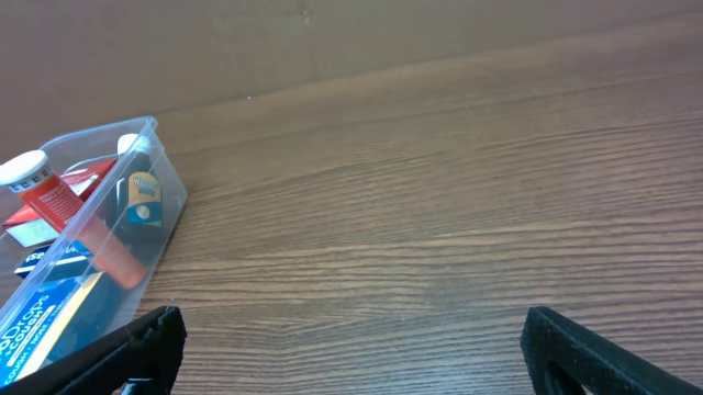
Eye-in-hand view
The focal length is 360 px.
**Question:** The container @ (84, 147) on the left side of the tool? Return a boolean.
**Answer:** True

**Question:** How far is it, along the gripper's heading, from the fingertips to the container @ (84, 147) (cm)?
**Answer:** 30.8

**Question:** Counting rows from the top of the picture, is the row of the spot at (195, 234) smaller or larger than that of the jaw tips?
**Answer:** Smaller

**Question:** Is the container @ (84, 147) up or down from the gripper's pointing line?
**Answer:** down

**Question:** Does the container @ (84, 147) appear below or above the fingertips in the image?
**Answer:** Above

